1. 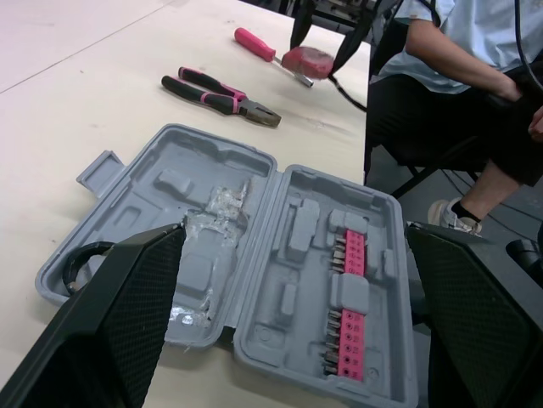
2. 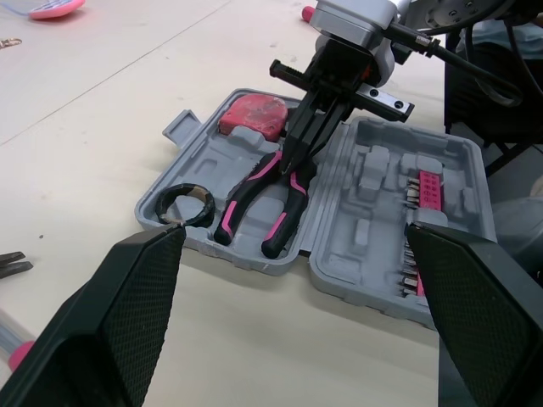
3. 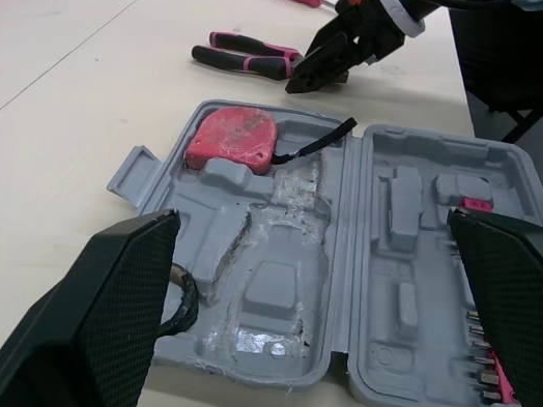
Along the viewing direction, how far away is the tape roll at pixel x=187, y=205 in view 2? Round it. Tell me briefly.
0.26 metres.

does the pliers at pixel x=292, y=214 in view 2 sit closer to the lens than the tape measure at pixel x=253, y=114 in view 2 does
yes

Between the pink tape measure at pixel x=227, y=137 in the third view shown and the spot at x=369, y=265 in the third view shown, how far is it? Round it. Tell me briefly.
Around 0.14 metres, point to point.

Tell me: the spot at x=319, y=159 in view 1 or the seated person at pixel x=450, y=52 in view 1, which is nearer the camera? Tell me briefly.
The nearer one is the spot at x=319, y=159 in view 1.

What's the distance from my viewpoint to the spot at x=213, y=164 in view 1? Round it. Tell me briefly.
Estimated at 0.33 metres.

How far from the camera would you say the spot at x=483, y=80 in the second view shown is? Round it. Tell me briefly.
The camera is 0.19 metres from the spot at x=483, y=80 in the second view shown.

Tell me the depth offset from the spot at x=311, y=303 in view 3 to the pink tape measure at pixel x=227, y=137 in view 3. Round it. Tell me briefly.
I'd say 0.08 metres.

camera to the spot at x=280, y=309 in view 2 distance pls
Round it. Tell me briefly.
Roughly 0.21 metres from the viewpoint.

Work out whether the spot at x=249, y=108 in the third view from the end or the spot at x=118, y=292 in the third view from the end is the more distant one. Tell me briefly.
The spot at x=249, y=108 in the third view from the end.

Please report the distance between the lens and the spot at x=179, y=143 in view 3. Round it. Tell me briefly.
Around 0.29 metres.

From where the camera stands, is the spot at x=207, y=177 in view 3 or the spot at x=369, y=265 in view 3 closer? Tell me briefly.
The spot at x=369, y=265 in view 3 is nearer the lens.

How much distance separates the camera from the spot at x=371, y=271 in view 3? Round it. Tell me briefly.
It's 0.23 metres away.

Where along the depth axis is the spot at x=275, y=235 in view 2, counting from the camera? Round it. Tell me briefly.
Looks like 0.23 metres.

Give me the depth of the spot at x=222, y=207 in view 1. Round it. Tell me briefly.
0.30 metres, roughly.

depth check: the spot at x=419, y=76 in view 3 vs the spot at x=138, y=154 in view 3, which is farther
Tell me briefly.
The farther one is the spot at x=419, y=76 in view 3.

